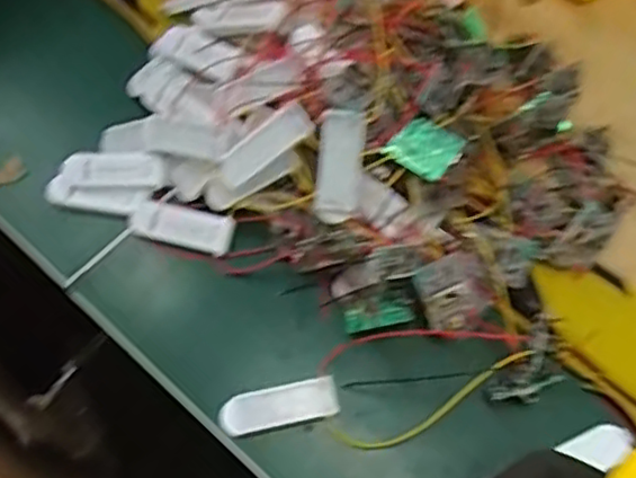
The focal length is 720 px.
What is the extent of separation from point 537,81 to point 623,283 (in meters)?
0.125

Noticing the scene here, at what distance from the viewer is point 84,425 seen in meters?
0.566

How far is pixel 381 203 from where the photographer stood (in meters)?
0.380

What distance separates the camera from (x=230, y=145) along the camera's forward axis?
1.302 ft

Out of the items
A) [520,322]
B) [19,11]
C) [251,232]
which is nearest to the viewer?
[520,322]

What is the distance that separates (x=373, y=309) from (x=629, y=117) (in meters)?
0.203

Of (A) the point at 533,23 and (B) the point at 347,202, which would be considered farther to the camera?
(A) the point at 533,23

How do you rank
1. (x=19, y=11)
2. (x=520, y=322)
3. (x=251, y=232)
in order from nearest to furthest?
1. (x=520, y=322)
2. (x=251, y=232)
3. (x=19, y=11)

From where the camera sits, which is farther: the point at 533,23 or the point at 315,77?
the point at 533,23

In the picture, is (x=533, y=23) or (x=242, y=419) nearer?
(x=242, y=419)

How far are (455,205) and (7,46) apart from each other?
1.067 ft

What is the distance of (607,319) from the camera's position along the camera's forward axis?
379 mm

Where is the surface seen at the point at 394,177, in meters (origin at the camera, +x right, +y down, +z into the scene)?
(0.040, -0.032, 0.375)

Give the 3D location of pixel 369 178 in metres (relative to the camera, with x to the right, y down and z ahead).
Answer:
(0.027, -0.031, 0.375)

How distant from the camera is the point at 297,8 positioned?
40.9 cm

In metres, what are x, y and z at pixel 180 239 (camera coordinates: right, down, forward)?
(-0.078, 0.000, 0.415)

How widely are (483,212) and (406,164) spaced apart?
5.6cm

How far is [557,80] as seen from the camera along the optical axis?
0.414m

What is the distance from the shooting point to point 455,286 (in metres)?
0.364

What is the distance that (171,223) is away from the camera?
414 mm

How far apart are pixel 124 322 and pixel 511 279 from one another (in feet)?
0.712

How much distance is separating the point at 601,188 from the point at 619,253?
0.134 ft

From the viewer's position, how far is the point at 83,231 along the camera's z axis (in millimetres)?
436
